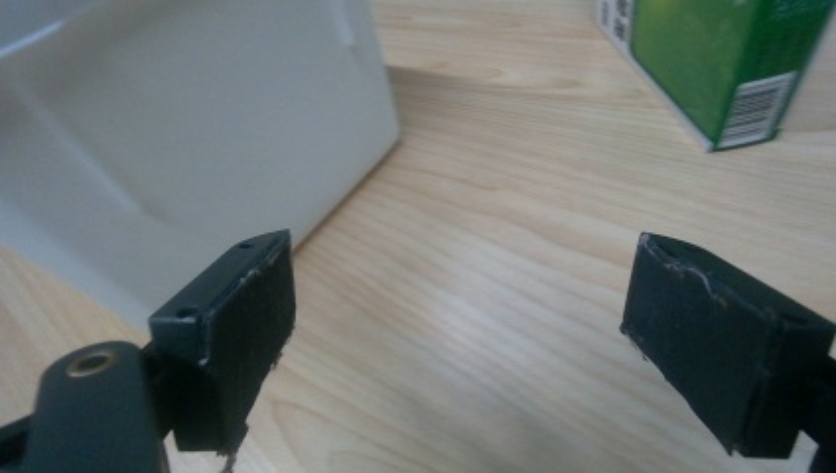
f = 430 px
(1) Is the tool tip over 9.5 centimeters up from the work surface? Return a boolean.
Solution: False.
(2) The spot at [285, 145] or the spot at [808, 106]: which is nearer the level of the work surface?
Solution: The spot at [808, 106].
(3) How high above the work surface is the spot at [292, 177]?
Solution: 3.5 centimeters.
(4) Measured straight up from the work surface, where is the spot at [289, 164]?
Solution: 4.1 centimeters.
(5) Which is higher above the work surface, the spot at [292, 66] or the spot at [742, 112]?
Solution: The spot at [292, 66].
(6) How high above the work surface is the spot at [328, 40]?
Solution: 7.4 centimeters.
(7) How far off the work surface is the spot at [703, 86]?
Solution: 2.6 centimeters.
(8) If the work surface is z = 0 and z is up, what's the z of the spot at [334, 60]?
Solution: 6.5 centimeters.
